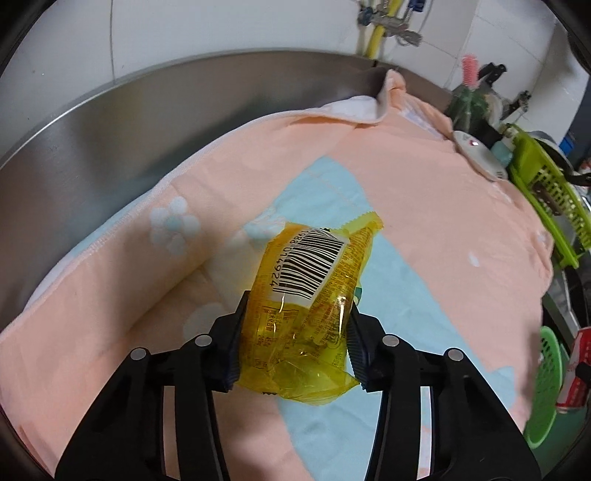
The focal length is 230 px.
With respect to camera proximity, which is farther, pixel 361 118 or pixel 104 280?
pixel 361 118

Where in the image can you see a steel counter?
(111, 141)

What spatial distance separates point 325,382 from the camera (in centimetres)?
8.4

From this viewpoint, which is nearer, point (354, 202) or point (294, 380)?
point (294, 380)

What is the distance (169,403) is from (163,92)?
21.0 centimetres

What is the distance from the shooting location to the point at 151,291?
0.124 metres

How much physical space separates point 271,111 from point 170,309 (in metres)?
0.227

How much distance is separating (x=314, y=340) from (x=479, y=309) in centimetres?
21.0

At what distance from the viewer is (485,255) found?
226 millimetres

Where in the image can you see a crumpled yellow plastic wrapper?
[307, 296]

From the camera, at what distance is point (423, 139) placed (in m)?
0.378

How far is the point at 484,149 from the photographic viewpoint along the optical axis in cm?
44.2

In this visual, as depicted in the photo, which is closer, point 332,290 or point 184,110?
point 332,290

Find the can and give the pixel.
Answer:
(571, 373)

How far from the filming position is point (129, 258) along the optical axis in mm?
123

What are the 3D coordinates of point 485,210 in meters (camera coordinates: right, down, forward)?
(0.321, -0.049, 0.291)

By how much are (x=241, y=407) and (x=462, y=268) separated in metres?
0.249

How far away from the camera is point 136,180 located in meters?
0.147

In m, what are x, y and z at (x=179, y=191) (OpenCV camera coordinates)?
(-0.090, -0.037, 0.154)

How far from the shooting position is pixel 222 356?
0.070 metres
